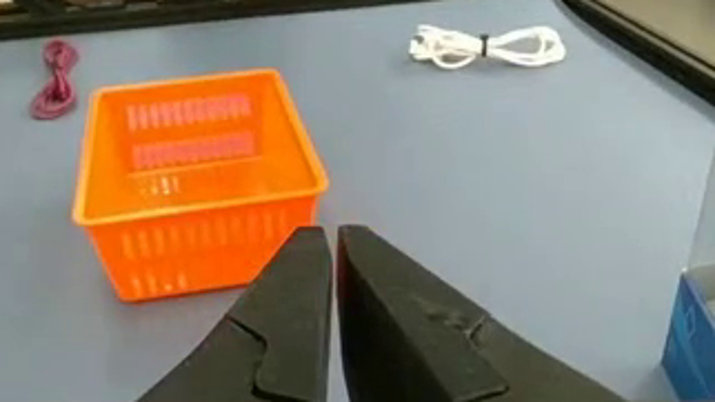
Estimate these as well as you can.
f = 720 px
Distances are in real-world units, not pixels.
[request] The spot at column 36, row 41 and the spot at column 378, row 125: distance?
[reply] Roughly 366mm.
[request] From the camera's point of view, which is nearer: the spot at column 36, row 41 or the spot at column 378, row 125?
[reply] The spot at column 378, row 125.
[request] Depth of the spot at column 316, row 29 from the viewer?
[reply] Roughly 659mm.
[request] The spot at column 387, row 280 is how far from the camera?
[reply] Roughly 87mm.
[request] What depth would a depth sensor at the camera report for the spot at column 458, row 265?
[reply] Roughly 364mm.
